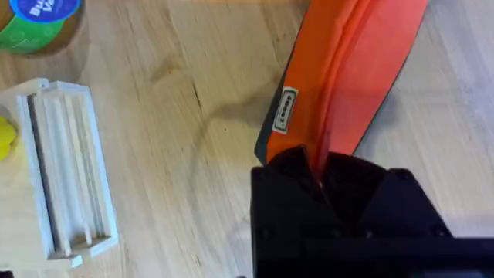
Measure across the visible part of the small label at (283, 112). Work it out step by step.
Actual size ≈ 3.8 cm
Endpoints: (278, 132), (291, 87)
Size in the image = √((291 - 278)² + (132 - 87)²) = 47 px
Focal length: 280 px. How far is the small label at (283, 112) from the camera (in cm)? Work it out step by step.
Depth = focal length · actual size / size in the image = 280 · 3.8 / 47 = 22.6 cm
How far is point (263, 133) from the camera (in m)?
0.27
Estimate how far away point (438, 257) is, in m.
0.09
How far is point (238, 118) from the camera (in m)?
0.28
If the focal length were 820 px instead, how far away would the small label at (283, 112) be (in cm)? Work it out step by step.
Depth = focal length · actual size / size in the image = 820 · 3.8 / 47 = 66.3 cm
